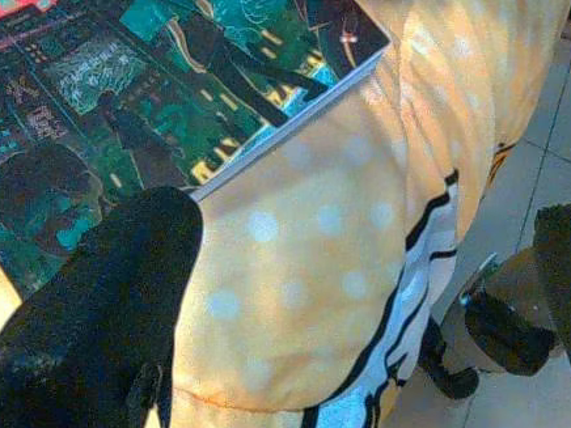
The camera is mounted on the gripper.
The range from the camera to the point at [373, 207] is 20.7cm.
The range from the camera to the point at [144, 254] is 7.7cm.
The range from the camera to the point at [426, 22] is 22.8cm.
The range from the camera to the point at [79, 297] is 6.7cm.
The range from the camera to the point at [381, 333] is 21.7cm.
The range from the camera to the point at [261, 8] is 19.6cm.
The vector from the point at [373, 207] to the point at [381, 333] has a length of 5.2cm.
